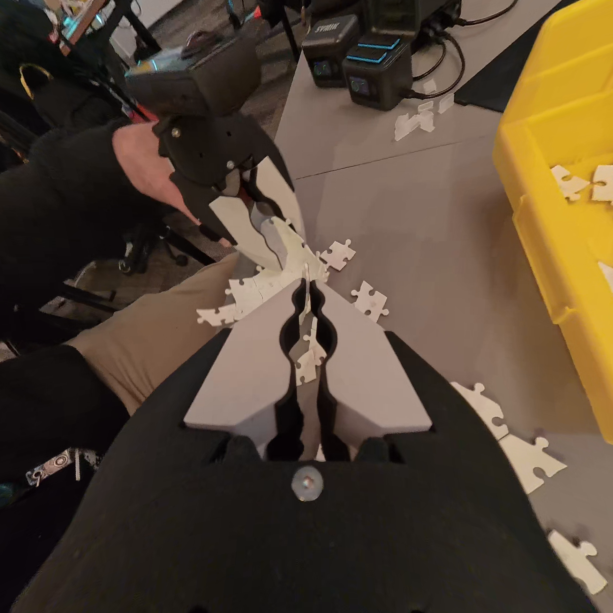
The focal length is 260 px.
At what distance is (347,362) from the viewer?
0.082m

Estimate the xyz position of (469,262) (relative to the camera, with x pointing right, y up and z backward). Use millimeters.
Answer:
(132, 35, -207)

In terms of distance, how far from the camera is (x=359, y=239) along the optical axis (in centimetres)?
26.1

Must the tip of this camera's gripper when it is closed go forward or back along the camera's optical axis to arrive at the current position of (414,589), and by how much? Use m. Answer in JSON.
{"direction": "back", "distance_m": 0.114}

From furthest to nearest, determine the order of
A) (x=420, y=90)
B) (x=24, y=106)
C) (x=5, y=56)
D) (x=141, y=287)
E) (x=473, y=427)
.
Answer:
(x=141, y=287), (x=24, y=106), (x=5, y=56), (x=420, y=90), (x=473, y=427)

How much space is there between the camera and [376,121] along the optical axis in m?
0.327

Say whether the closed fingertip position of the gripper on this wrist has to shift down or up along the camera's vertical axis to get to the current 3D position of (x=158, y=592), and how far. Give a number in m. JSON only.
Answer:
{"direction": "down", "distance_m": 0.057}

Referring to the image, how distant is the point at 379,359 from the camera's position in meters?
0.083

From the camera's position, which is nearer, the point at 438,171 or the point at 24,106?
the point at 438,171

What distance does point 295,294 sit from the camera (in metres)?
0.117

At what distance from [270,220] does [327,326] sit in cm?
19.6

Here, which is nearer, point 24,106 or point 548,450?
point 548,450

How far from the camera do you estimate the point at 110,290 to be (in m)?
1.828

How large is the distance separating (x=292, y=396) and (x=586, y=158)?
28.3 centimetres

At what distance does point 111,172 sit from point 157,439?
0.275m

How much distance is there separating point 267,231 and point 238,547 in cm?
26.1

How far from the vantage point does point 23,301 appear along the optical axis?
0.309 metres

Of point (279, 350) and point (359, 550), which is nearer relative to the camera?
point (359, 550)

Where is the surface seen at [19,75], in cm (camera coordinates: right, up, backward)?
(-96.4, 77.6, -86.4)

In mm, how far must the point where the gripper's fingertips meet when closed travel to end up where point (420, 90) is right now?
327

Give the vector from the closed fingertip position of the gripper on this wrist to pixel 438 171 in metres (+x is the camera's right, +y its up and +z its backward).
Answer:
(0.128, 0.117, -0.098)

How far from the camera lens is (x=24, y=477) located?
0.209m

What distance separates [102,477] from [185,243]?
26.68 inches

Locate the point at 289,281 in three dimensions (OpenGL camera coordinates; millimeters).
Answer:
(-18, 26, -270)

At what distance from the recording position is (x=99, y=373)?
35.0 cm

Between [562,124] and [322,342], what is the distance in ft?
0.750

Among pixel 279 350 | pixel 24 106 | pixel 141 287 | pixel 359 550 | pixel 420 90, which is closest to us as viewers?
pixel 359 550
